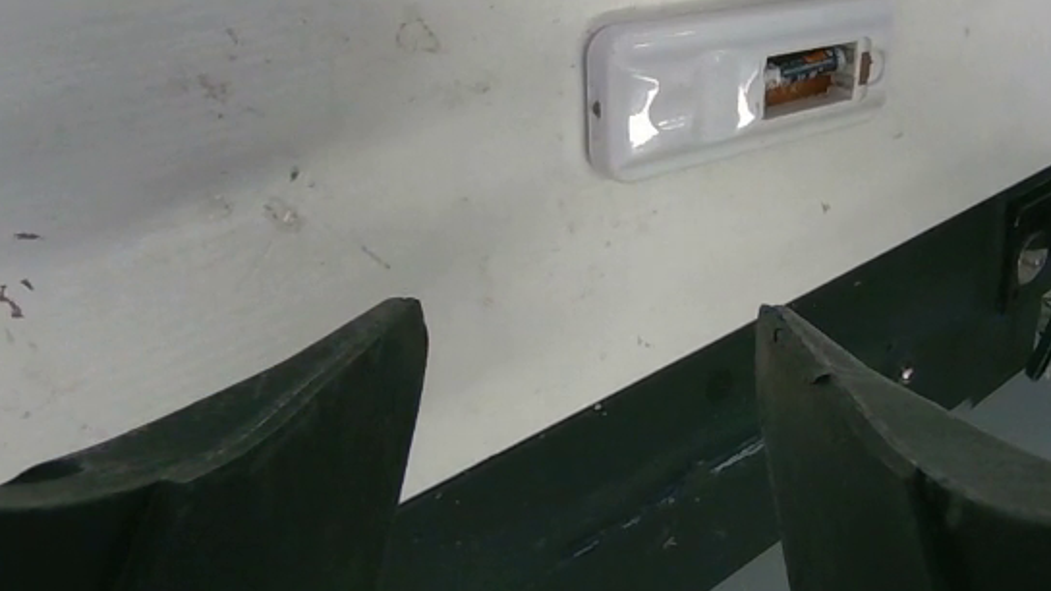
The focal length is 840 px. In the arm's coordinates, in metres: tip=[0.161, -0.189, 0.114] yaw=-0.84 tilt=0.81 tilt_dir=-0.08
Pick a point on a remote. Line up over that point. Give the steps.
Remote: at (737, 99)
Going straight down, the gripper lands at: (368, 170)
Error right in the picture ≈ 0.116 m
Error up in the picture ≈ 0.008 m
Picture right, in the arm's axes = (cos(yaw), sin(yaw)) = (cos(-0.84), sin(-0.84)) = (0.667, -0.745)
Picture up, in the arm's axes = (-sin(yaw), cos(yaw)) = (0.745, 0.667)
Move = error right · picture right + error up · picture up = 0.116 · (0.667, -0.745) + 0.008 · (0.745, 0.667) = (0.083, -0.081) m
New position = tip + move = (0.161, -0.189) + (0.083, -0.081) = (0.244, -0.270) m
Distance to move = √(0.083² + (-0.081)²) = 0.116 m
Lined up to begin with (within 0.02 m)? 0.116 ≥ 0.02, so no
